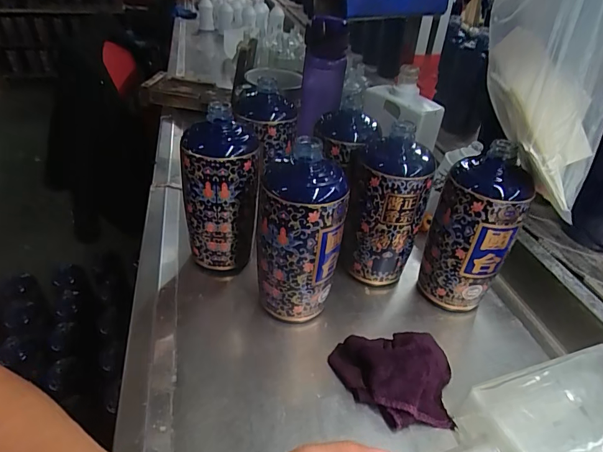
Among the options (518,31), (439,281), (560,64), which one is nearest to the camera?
(560,64)

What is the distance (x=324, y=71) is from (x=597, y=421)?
599mm

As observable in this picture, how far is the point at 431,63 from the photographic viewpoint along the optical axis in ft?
1.881

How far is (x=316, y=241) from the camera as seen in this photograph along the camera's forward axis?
1.198 feet

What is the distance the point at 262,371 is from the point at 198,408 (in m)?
0.067

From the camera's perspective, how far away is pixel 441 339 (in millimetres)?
451

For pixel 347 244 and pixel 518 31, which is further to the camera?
pixel 347 244

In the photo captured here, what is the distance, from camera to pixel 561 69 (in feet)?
1.099

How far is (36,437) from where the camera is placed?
9.24 inches

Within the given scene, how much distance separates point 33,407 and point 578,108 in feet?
1.533

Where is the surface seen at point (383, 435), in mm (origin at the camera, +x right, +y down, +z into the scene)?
(70, 177, 344)

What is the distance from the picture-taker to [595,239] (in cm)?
54.8

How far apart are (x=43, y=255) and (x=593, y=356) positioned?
171.2cm

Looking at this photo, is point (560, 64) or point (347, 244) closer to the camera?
point (560, 64)

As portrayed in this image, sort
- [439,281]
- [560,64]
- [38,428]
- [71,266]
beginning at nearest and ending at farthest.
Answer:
[38,428] < [560,64] < [439,281] < [71,266]

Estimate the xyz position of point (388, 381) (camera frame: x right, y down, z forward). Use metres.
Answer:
(0.077, 0.137, 0.359)

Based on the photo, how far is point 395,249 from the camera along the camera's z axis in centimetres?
45.0

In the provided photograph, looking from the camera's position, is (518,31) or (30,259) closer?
(518,31)

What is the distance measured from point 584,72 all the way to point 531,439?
0.956 feet

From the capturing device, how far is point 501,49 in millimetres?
405

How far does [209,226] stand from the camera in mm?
441

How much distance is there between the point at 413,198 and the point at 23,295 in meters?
1.039

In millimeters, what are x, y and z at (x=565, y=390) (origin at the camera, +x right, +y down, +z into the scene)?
(219, 137, 338)
